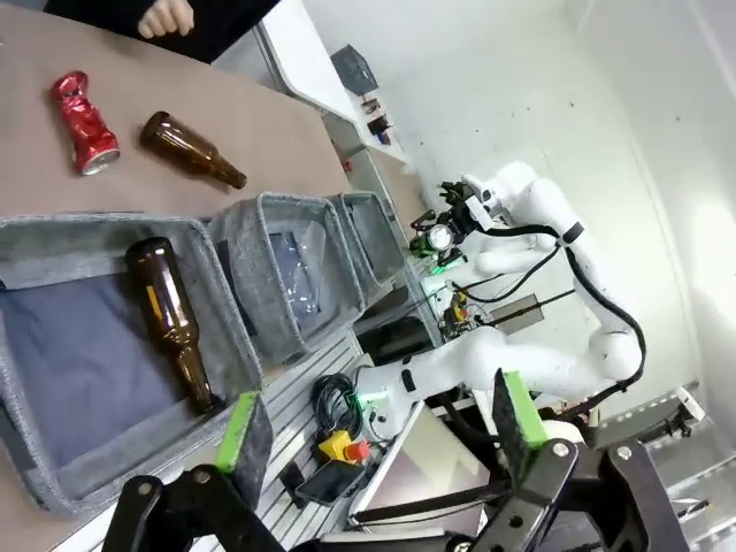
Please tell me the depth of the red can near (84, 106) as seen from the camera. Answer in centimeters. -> around 36.8 cm
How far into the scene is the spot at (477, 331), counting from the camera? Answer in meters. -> around 0.977 m
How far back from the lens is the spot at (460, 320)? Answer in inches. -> around 97.7 in
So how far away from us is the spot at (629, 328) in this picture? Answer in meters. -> around 0.786 m
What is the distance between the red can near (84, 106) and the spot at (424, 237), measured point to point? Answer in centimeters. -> around 70.0 cm
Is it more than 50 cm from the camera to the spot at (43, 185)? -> no
